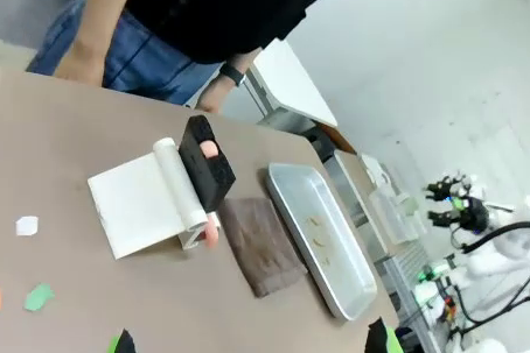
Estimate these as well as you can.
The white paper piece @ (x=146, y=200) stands 3.7 inches high.
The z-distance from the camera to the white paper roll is 17.8 inches.
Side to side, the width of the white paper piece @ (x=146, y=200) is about 4.4 inches.
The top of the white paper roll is 3.8 inches above the tabletop.
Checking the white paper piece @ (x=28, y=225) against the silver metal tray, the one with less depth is the white paper piece.
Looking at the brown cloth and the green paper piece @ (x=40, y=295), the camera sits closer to the green paper piece.
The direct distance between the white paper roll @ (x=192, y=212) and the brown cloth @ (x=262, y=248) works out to 10.3 inches.
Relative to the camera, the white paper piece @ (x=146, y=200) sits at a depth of 18.5 inches.
